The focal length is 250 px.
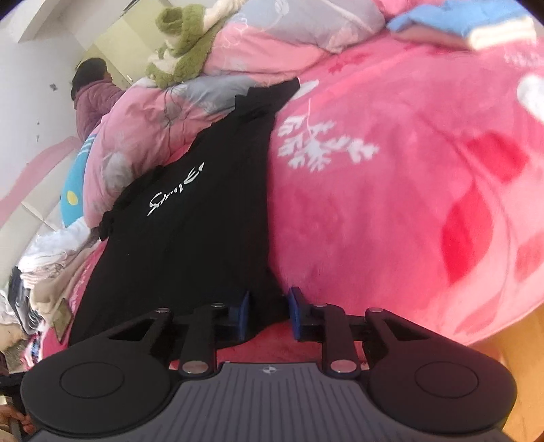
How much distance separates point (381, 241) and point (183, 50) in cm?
61.1

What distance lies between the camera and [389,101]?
23.0cm

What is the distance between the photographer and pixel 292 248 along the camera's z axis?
179 mm

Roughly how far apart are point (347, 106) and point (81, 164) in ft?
2.531

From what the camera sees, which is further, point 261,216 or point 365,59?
point 365,59

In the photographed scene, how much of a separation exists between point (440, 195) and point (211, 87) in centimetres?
55.3

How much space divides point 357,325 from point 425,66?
1.183ft

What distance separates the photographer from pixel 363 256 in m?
0.146

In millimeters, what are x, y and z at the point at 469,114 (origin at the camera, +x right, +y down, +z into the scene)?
(169, -102, 151)

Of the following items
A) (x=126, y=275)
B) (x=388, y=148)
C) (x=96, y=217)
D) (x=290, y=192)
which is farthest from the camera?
(x=96, y=217)

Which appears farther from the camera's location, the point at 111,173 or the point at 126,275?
the point at 111,173

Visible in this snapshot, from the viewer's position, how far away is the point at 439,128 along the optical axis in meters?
0.162

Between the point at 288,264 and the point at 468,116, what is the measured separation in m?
0.196

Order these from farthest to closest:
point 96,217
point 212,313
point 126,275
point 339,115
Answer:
1. point 96,217
2. point 126,275
3. point 339,115
4. point 212,313

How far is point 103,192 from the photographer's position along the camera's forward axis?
0.571 meters

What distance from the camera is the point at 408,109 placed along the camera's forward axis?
0.659ft

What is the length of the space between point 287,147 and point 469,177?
7.66 inches

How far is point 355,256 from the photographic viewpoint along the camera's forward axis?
149 mm

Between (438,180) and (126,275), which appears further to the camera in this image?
(126,275)

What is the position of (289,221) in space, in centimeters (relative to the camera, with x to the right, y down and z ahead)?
(1.5, -1.0, 19.6)

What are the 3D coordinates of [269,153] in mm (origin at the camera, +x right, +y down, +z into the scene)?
(-1, -94, 287)

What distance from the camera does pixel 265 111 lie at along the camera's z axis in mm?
402

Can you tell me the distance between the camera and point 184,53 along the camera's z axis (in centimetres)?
47.8
